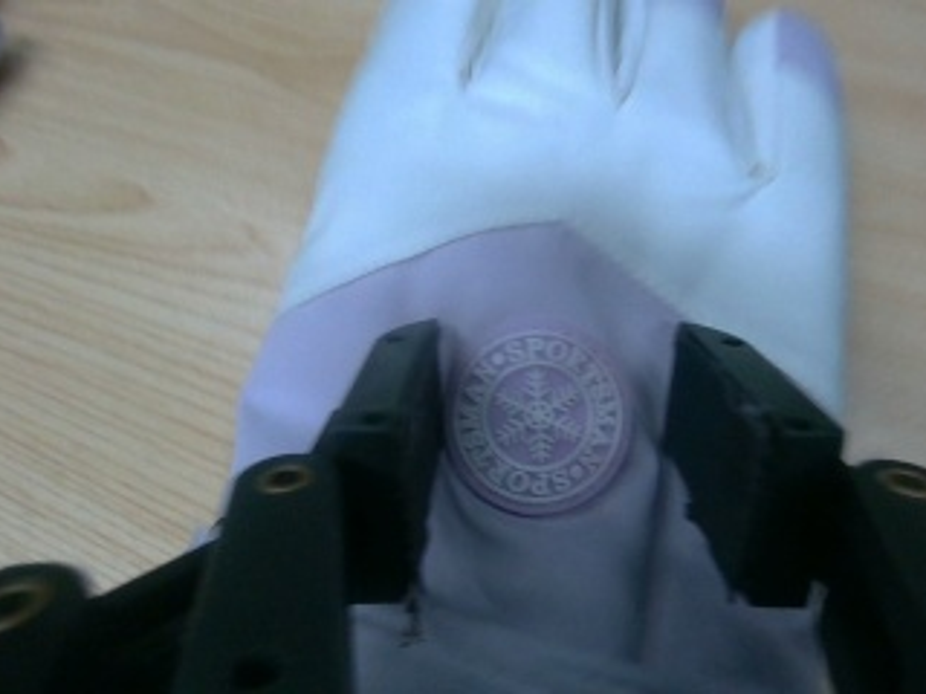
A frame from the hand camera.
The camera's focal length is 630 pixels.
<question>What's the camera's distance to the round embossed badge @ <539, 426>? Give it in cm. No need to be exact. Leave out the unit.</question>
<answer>9</answer>
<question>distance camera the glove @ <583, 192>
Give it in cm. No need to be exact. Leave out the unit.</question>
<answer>11</answer>
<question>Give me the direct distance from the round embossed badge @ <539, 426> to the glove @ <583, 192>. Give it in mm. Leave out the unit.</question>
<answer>41</answer>
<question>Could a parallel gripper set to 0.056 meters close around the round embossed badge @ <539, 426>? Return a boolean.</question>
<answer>true</answer>
